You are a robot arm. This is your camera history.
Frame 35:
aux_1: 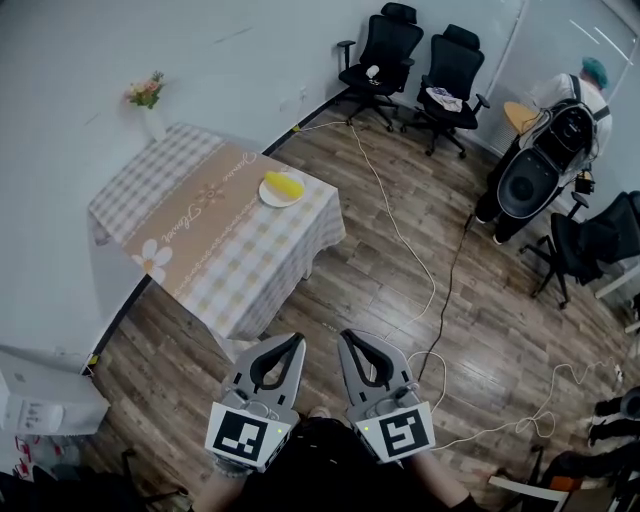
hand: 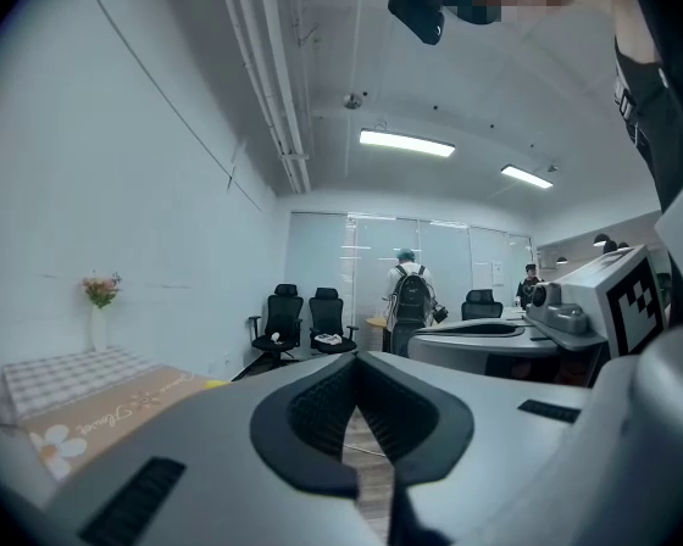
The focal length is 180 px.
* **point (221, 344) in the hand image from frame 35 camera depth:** 4.8 ft
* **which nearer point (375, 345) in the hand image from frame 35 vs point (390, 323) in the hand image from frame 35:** Point (390, 323) in the hand image from frame 35
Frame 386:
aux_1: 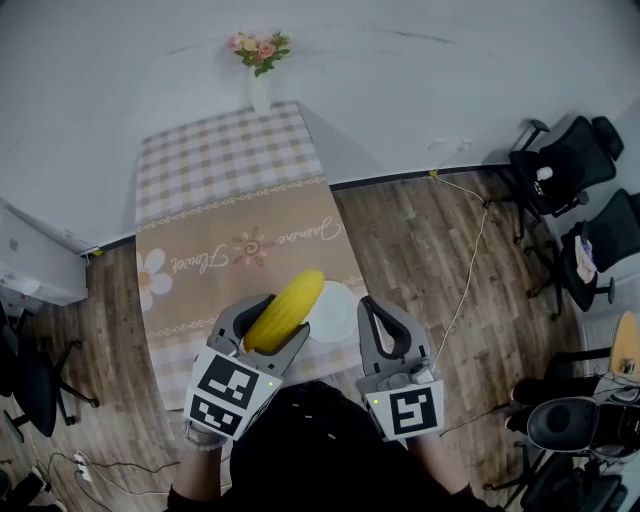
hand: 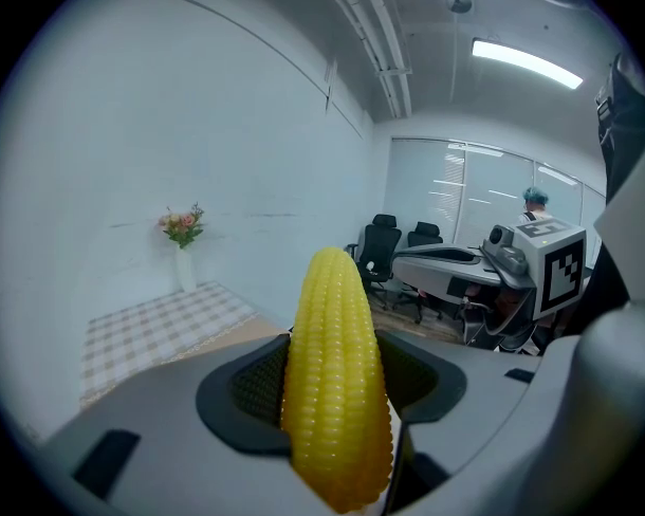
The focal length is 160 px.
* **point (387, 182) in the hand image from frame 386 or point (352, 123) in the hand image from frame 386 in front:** Point (352, 123) in the hand image from frame 386
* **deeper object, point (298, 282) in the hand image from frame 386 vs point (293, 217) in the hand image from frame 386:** Point (298, 282) in the hand image from frame 386
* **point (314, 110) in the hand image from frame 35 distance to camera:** 6.4 ft
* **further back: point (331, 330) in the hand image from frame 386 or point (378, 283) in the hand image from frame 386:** Point (378, 283) in the hand image from frame 386
